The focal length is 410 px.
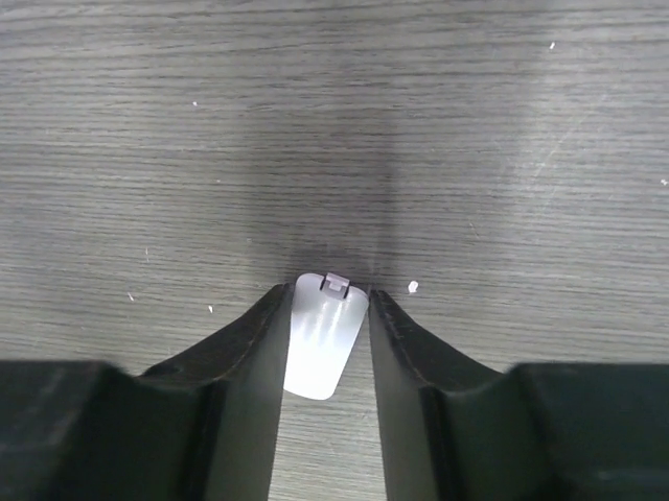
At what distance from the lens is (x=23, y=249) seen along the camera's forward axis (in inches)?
6.50

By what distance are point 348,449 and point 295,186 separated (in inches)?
4.86

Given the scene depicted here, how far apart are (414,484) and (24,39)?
0.553 feet

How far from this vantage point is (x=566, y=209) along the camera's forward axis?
5.00 inches

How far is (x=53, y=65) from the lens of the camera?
13.2cm

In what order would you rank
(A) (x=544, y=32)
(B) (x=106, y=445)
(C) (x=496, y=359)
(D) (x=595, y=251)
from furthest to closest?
(C) (x=496, y=359) > (D) (x=595, y=251) > (A) (x=544, y=32) > (B) (x=106, y=445)

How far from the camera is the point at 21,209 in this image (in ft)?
0.515

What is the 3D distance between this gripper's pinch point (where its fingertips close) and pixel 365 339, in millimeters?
24

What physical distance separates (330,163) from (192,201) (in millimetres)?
52

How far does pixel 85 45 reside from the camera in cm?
12.8

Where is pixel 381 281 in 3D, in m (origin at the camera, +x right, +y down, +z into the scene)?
(0.016, 0.011, 0.147)

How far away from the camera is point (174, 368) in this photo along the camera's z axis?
0.075m

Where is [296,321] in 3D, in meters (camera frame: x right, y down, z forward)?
(-0.015, 0.027, 0.156)

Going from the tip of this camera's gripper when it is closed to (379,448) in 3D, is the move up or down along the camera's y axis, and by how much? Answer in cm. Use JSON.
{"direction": "down", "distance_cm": 7.1}

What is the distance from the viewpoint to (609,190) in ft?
0.403

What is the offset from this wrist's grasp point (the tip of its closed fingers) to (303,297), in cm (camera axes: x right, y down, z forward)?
(-0.9, 0.0, 0.2)

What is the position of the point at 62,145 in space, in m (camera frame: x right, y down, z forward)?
(-0.097, -0.037, 0.143)

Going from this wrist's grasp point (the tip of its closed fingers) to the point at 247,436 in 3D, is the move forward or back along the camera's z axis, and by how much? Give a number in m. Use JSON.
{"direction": "back", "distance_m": 0.067}

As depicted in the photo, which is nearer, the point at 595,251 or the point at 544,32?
the point at 544,32

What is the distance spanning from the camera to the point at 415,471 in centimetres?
7.0

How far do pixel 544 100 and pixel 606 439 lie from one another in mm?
110

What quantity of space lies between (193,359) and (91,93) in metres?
0.105

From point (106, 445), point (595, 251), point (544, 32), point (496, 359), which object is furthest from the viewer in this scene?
point (496, 359)

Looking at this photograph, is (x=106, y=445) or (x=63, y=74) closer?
(x=106, y=445)

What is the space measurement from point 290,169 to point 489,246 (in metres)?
0.071

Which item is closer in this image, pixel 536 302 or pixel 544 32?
pixel 544 32

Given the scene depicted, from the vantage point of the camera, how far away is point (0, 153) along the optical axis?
0.486ft
